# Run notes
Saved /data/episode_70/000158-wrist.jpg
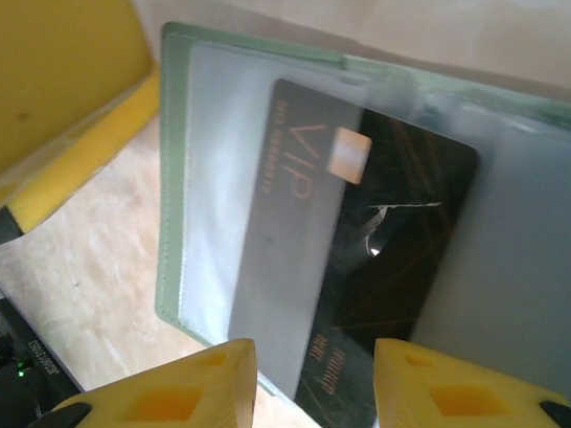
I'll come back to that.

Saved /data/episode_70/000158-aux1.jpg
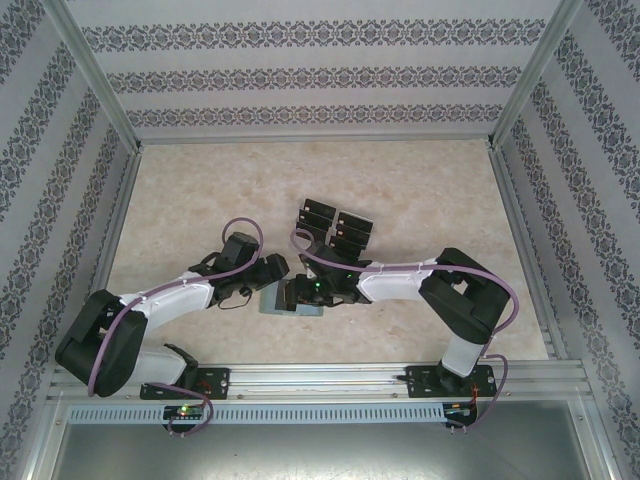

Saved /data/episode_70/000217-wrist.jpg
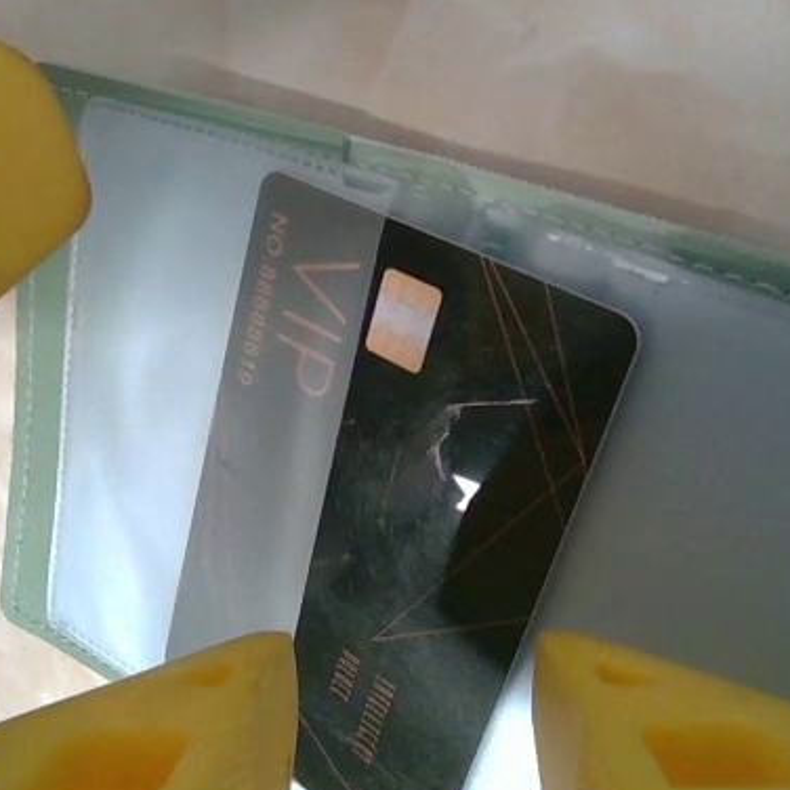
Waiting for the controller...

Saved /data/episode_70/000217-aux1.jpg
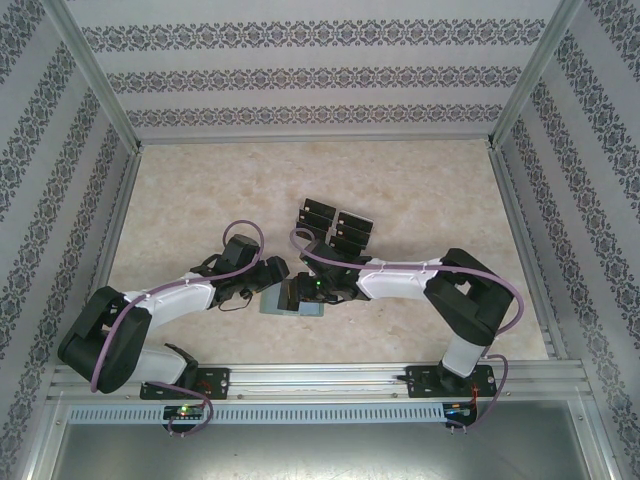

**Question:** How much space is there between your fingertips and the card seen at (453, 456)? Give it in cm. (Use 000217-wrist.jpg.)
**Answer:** 2.6 centimeters.

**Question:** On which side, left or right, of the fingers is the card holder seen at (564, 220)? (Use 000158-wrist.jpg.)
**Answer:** Right.

